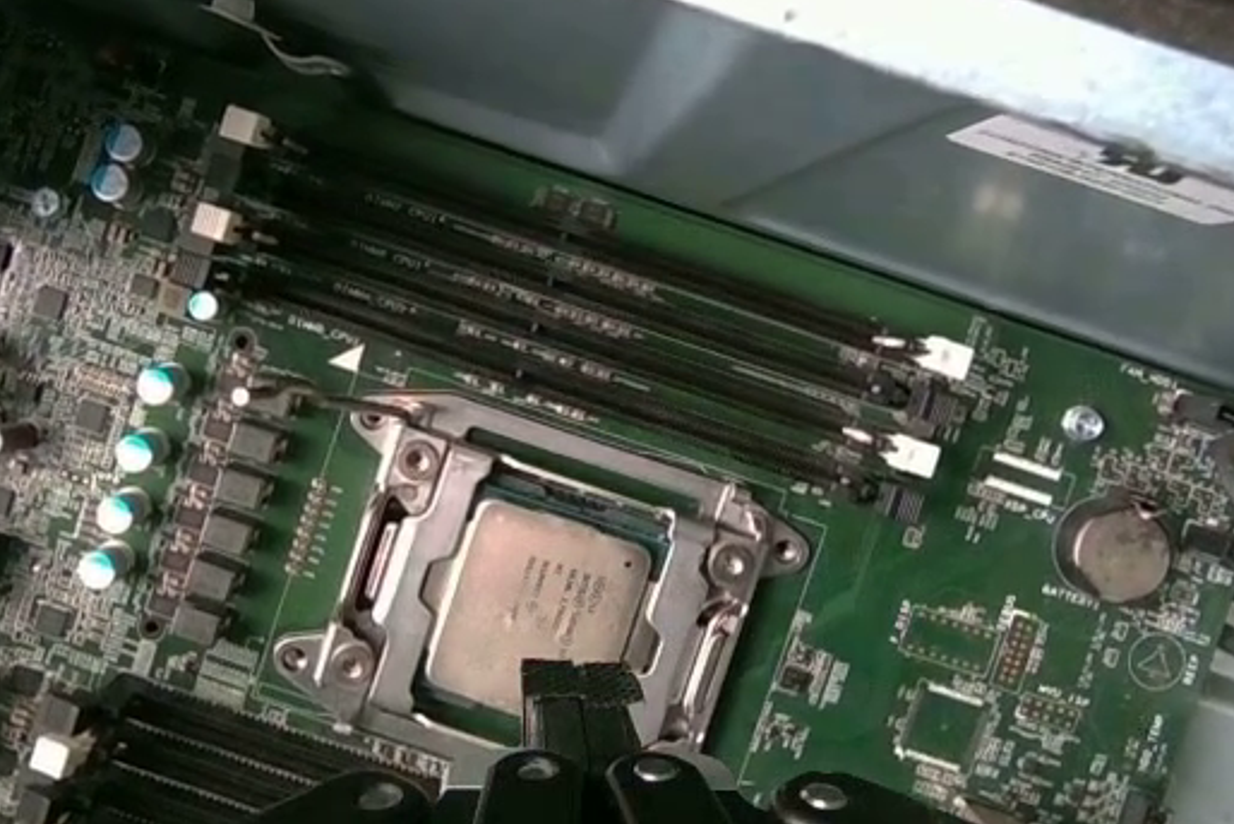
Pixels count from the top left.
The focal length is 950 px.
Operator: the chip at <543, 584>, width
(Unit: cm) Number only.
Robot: 3.9
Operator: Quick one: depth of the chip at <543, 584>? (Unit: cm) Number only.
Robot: 19.8
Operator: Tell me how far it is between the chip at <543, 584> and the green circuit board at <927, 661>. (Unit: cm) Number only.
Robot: 8.7
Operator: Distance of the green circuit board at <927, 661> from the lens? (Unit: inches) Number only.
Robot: 8.1
